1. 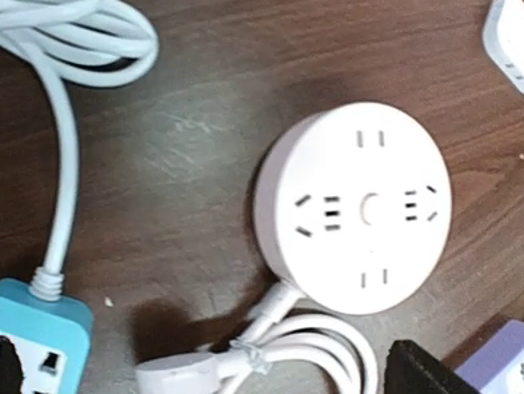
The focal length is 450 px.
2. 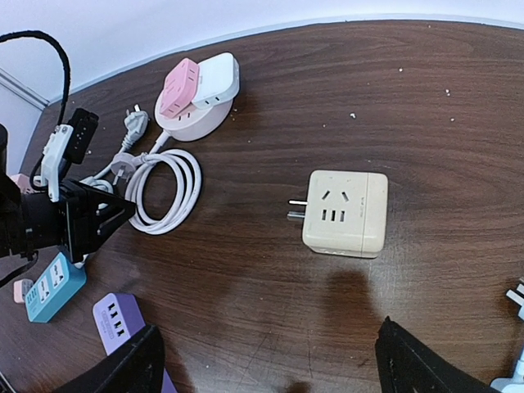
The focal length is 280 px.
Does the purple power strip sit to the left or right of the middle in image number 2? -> left
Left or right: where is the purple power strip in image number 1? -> right
